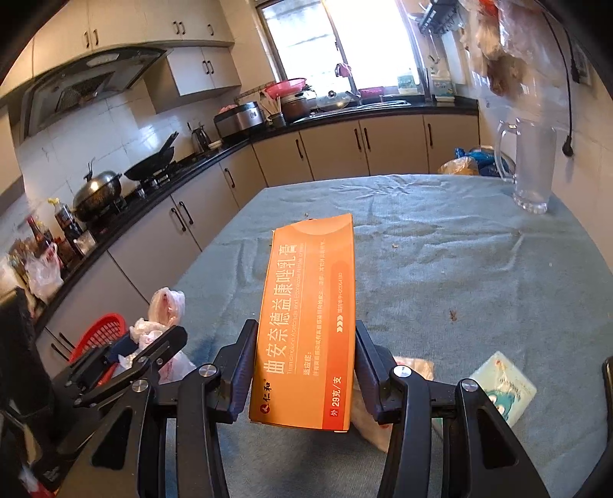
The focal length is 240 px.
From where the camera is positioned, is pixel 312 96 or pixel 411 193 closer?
pixel 411 193

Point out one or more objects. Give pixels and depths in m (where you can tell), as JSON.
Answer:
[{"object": "teal tissue pack", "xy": [502, 387]}, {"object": "glass pitcher", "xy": [533, 169]}, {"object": "long orange medicine box", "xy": [307, 322], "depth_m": 0.103}]

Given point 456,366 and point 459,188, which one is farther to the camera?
point 459,188

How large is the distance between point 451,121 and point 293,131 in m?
0.94

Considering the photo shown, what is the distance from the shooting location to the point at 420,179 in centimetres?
40.1

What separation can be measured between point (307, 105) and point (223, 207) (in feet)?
3.40

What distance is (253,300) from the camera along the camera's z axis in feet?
0.89

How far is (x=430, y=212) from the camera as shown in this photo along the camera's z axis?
31.0 cm

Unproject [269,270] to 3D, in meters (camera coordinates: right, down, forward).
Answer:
(-0.017, 0.003, 0.120)

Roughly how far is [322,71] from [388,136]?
0.93 metres

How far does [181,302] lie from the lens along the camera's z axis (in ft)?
0.64

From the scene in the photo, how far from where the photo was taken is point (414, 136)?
3.421ft

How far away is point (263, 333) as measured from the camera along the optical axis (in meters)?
0.10

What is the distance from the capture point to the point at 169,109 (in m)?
1.27

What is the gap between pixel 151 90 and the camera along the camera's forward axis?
1043mm

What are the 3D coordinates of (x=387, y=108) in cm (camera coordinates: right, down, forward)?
(46.3, -84.1, 100.7)

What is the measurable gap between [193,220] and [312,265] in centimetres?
109.1

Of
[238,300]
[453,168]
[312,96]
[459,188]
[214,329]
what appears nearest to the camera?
[214,329]
